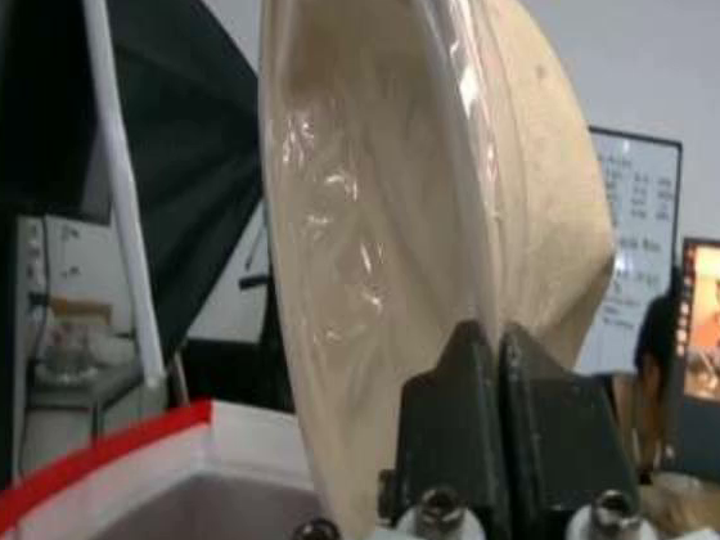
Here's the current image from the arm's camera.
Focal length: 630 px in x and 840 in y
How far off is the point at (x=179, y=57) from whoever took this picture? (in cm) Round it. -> approx. 121 cm
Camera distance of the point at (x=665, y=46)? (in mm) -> approx. 2674 mm
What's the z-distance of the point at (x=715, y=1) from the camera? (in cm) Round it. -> approx. 267 cm
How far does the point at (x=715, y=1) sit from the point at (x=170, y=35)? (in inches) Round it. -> approx. 98 in
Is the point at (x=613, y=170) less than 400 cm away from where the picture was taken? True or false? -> true
